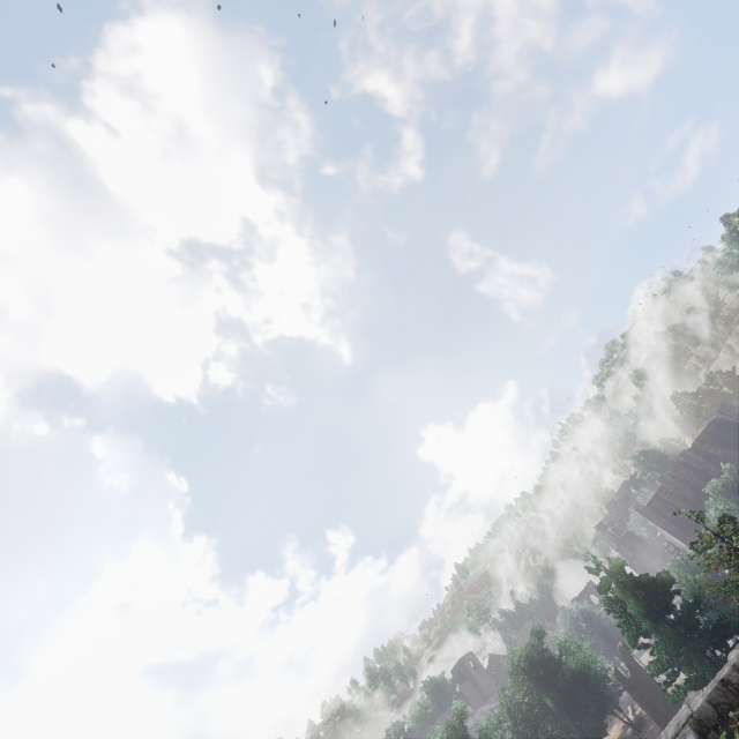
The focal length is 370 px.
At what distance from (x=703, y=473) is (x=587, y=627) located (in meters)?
29.6

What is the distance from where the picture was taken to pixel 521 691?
34000mm

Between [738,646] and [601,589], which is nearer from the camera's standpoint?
[738,646]

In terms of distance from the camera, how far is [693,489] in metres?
47.9

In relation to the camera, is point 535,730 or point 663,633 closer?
point 663,633

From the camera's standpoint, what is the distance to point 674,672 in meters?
20.6

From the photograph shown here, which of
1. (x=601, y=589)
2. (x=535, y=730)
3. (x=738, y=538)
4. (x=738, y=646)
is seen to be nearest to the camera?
(x=738, y=646)

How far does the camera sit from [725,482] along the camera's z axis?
40.2m

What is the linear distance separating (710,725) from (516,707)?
34.0m

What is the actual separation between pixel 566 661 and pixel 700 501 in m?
28.9

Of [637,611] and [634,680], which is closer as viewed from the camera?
[637,611]

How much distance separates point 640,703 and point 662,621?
81.9 ft

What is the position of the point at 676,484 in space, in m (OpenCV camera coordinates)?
(40.40, 15.14, 48.69)

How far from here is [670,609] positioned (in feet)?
68.8

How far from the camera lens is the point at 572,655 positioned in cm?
3394

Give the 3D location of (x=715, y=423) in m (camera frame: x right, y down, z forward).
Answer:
(52.94, 8.22, 56.56)

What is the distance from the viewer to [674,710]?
33875 mm

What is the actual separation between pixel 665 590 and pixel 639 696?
25328 mm

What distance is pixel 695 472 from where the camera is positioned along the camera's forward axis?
48406 millimetres

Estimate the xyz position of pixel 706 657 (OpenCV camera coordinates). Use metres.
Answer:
(17.79, 15.23, 19.53)

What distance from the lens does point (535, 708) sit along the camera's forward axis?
32969mm

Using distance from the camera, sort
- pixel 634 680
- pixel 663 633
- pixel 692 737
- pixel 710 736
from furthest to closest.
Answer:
pixel 634 680
pixel 663 633
pixel 710 736
pixel 692 737

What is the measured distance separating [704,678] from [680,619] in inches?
107
